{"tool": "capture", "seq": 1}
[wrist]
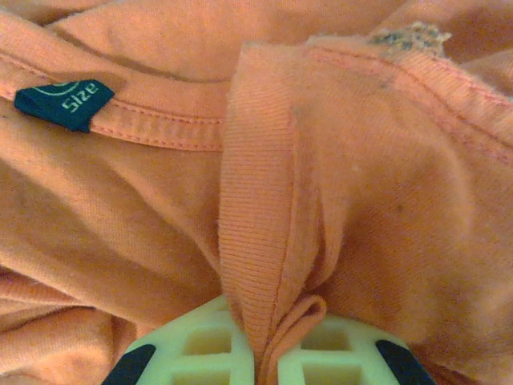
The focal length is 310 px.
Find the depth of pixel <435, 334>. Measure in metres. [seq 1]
About 0.076 m.
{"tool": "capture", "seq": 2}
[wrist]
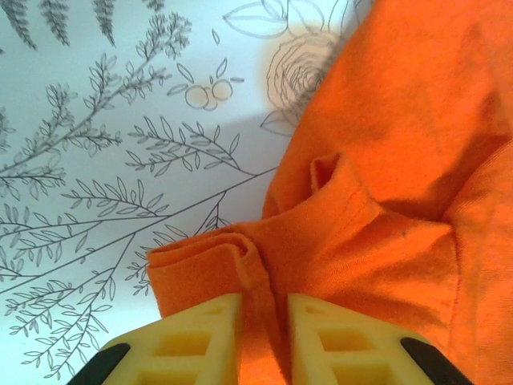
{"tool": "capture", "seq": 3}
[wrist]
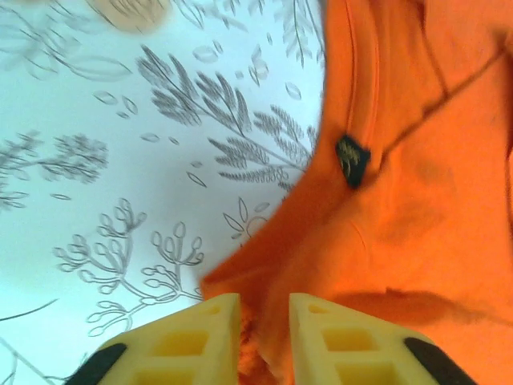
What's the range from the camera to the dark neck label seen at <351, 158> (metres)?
Close to 0.127 m.
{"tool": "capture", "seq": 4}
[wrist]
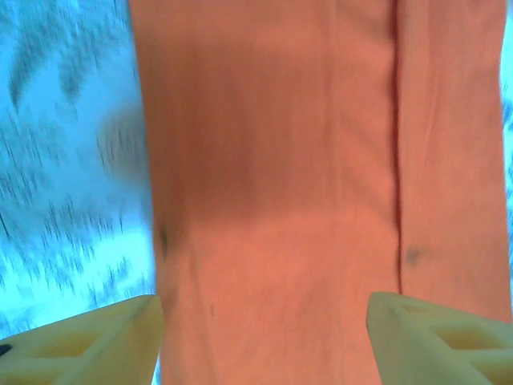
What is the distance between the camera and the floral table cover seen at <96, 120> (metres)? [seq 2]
Its depth is about 0.124 m.
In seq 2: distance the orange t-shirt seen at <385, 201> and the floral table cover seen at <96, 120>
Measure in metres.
Looks like 0.119 m.
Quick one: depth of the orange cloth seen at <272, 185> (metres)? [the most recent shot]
I'd estimate 0.173 m.
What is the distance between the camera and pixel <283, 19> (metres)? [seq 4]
Close to 0.175 m.
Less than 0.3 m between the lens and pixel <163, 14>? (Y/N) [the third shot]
Y
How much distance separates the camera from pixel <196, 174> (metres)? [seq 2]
About 0.126 m from the camera.
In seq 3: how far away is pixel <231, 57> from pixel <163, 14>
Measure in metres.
That's roughly 0.030 m.
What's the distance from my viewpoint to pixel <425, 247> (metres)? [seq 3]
0.143 m.
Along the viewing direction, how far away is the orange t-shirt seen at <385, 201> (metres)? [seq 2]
0.124 m, roughly.
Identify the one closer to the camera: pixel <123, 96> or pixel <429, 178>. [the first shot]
Should be pixel <429, 178>.
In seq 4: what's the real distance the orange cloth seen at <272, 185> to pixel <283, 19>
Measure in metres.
Estimated: 0.094 m.
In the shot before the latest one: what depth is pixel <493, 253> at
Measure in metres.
That's 0.158 m.
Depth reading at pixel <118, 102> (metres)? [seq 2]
Maybe 0.124 m.
